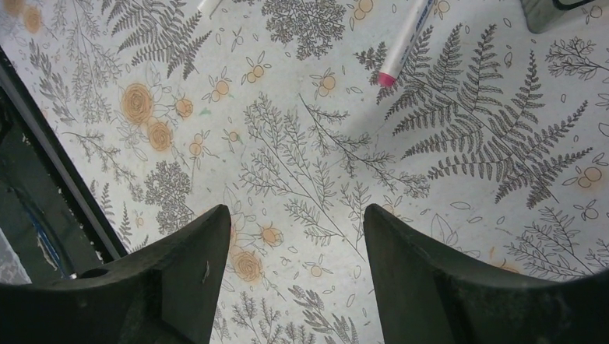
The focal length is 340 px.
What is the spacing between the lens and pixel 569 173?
209 millimetres

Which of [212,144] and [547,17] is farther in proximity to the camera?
[212,144]

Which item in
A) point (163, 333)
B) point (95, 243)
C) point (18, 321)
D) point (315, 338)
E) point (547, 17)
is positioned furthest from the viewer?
point (95, 243)

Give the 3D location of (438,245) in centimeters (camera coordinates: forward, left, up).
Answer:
(9.6, -3.8, -2.1)

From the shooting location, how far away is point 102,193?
35.1 cm

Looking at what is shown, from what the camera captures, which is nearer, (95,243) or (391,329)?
(391,329)

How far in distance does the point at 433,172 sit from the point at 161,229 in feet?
0.835

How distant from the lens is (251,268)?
0.296m

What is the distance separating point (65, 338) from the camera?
0.163ft

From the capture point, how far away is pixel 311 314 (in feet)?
0.921

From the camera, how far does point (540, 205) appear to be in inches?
8.52

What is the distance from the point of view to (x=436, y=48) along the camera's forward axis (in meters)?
0.228

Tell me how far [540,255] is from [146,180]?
1.083 feet

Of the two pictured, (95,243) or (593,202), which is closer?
(593,202)

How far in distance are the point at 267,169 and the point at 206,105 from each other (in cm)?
8.0

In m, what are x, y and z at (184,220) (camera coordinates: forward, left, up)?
(0.317, 0.114, -0.046)

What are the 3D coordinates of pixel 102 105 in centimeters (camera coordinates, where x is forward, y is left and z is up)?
(33.9, 20.7, 6.8)

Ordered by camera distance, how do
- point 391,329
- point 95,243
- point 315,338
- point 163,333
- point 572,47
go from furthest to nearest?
1. point 95,243
2. point 315,338
3. point 572,47
4. point 391,329
5. point 163,333

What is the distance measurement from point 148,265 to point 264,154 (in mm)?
204

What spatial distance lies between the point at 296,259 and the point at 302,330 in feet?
0.203

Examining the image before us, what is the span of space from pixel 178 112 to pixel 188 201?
0.271 feet

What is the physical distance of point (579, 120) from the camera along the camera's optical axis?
205 millimetres

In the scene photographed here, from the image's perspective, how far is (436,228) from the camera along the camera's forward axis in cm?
24.0
